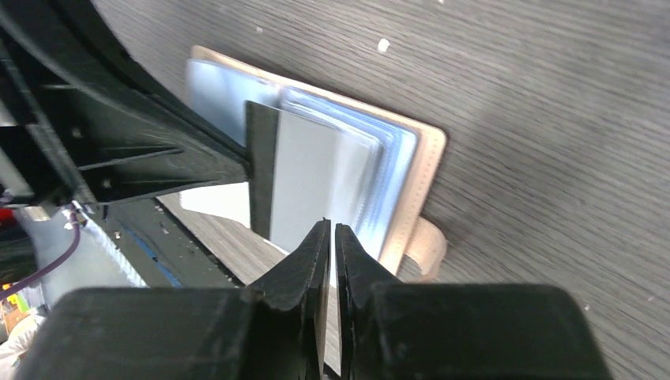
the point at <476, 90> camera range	13.4 cm.
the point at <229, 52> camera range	21.1 cm.
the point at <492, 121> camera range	13.3 cm.
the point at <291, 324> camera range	5.3 cm.
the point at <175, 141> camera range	16.9 cm.
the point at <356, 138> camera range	15.0 cm.
